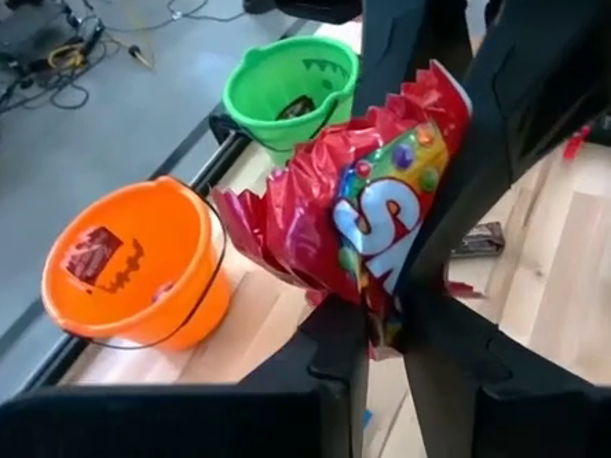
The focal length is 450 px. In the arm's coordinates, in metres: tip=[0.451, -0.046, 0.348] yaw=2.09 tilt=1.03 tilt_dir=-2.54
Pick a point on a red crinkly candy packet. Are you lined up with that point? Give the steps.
Red crinkly candy packet: pixel (369, 198)
Where the gripper would land if lowered vertically: (386, 292)
Offset right in the image: about -0.001 m
Offset up in the image: about -0.002 m
Image right, in the arm's axes = (cos(yaw), sin(yaw)) = (cos(2.09), sin(2.09)) = (-0.496, 0.868)
Image up, in the arm's axes = (-sin(yaw), cos(yaw)) = (-0.868, -0.496)
Move = offset right * image right + offset up * image up = -0.001 * (-0.496, 0.868) + (-0.002) * (-0.868, -0.496) = (0.002, 0.000) m
Target = tip + move = (0.451, -0.046) + (0.002, 0.000) = (0.453, -0.046) m
Length of the move = sqrt(0.002^2 + 0.000^2) = 0.002 m
Lined up (within 0.02 m)? 0.002 < 0.02, so yes
